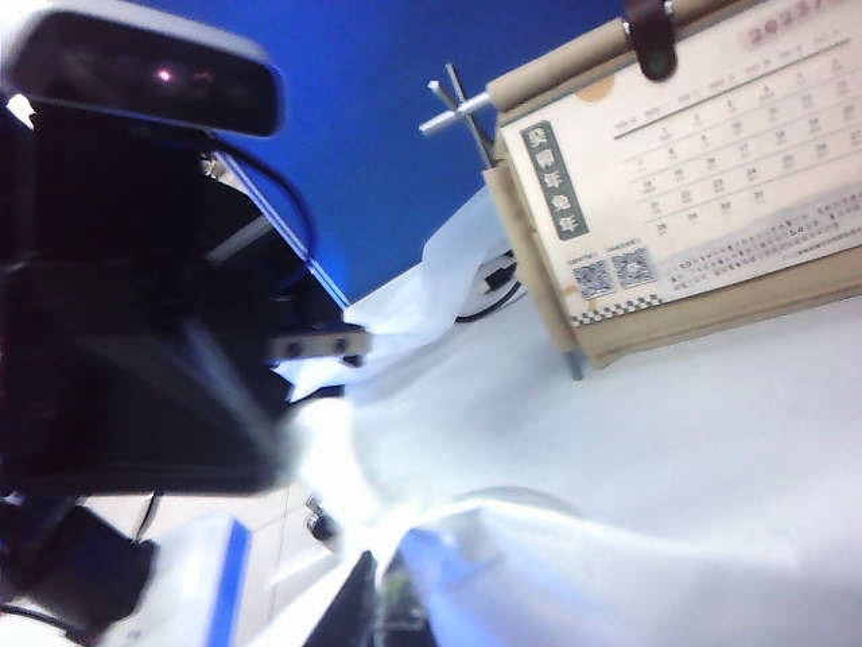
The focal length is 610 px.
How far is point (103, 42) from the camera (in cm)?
15.3
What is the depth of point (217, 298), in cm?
18.2
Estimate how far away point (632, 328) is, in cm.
32.3
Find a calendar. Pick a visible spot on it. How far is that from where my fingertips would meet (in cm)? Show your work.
Where the fingertips would meet: pixel (381, 560), depth ≈ 9.6 cm
Calendar: pixel (710, 178), depth ≈ 28.0 cm
Ahead = object depth - fingertip depth = 28.0 - 9.6 = 18.4 cm
Right of the fingertips ≈ 13.3 cm
Down from the fingertips ≈ -10.2 cm
Total distance = √(ahead² + right² + down²) = √(18.4² + 13.3² + (-10.2)²) = 24.9 cm
